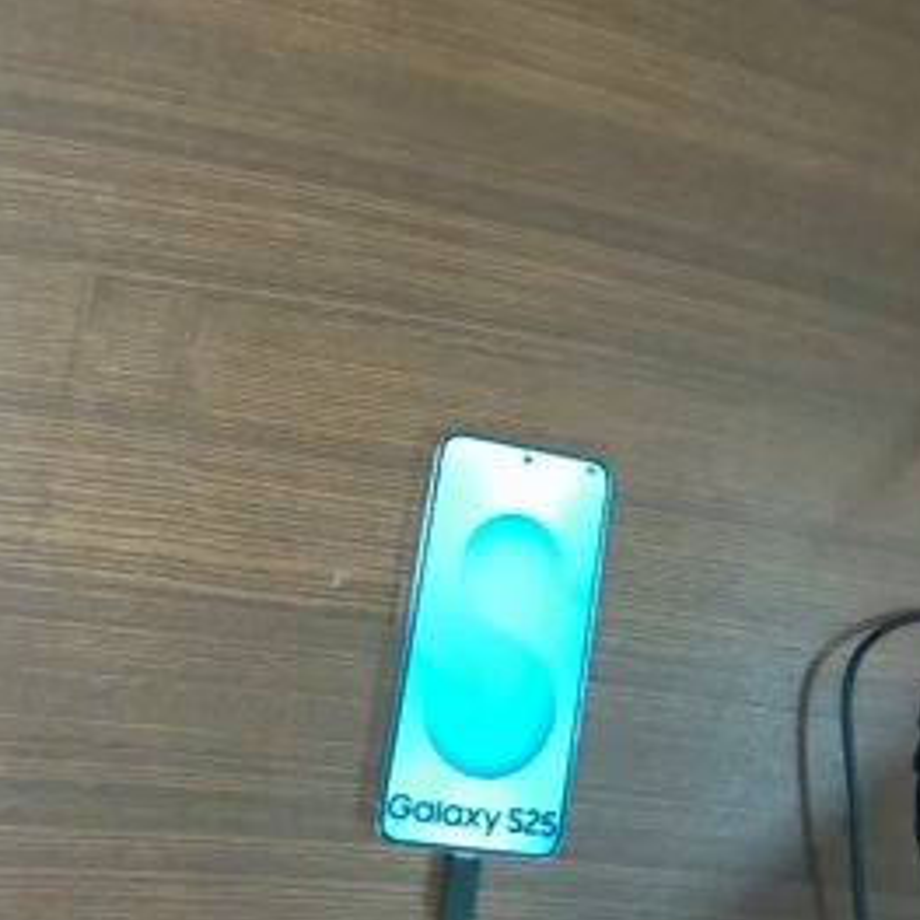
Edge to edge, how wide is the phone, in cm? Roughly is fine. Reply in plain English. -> Around 7 centimeters across.
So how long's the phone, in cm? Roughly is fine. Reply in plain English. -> Approximately 15 centimeters.
